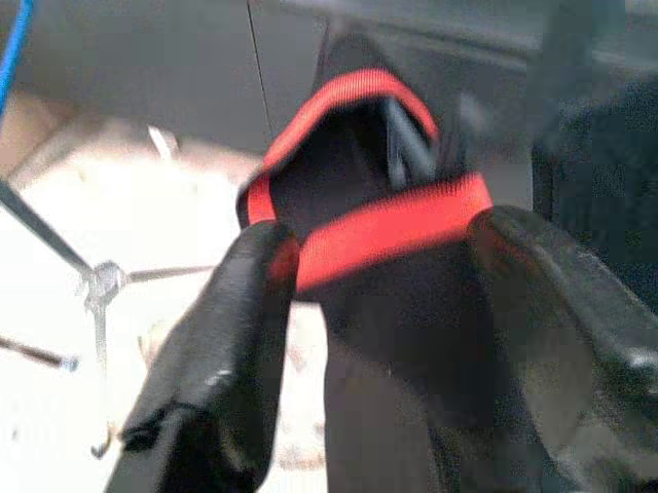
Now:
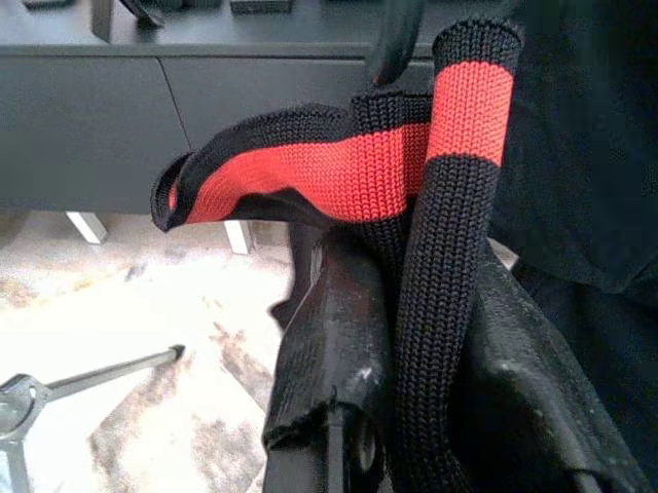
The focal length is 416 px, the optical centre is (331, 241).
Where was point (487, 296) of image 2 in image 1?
on the gripper
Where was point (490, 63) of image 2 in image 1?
moved
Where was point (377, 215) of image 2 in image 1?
moved
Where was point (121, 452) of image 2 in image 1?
hidden
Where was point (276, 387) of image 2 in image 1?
on the gripper
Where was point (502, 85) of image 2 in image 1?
moved
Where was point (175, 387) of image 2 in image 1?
hidden
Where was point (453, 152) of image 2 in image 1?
moved
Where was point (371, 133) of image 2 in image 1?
moved
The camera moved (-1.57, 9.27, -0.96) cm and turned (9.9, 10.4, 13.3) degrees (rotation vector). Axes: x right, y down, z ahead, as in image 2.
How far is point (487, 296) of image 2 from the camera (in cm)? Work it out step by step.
Match in image 1: it moves with the camera, so can't triangulate
Depth ≈ 6.1 cm
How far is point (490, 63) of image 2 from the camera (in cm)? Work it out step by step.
Match in image 1: it moved, so can't triangulate
Depth ≈ 6.0 cm
